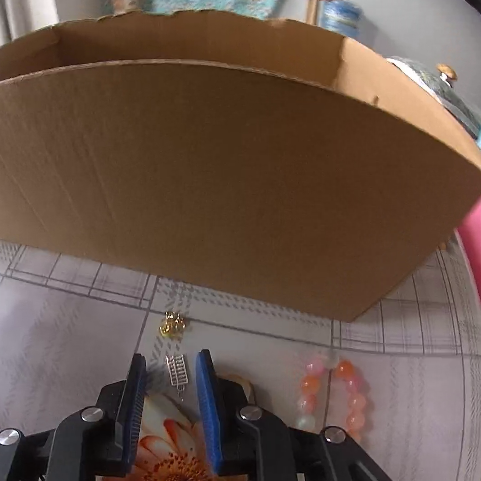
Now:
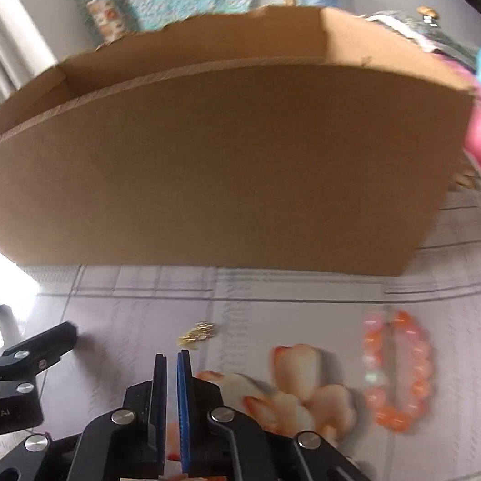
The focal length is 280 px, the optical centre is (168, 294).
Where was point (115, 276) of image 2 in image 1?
[53, 264]
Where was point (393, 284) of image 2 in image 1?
[342, 329]
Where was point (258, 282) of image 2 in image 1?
[201, 301]
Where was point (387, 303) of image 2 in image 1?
[331, 347]
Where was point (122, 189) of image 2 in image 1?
[76, 178]
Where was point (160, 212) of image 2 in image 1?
[111, 210]
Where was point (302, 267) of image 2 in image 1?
[250, 295]
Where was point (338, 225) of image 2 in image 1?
[300, 265]
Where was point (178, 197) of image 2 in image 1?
[135, 199]
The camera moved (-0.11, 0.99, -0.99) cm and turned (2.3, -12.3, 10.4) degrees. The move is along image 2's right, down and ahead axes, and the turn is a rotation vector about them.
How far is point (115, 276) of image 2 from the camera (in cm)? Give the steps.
Same point in image 1: (53, 264)
Lens distortion: too large to triangulate
Depth ≈ 18.3 cm
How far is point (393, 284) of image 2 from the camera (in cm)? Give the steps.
Same point in image 1: (342, 329)
Lens distortion: too large to triangulate
Depth ≈ 11.8 cm
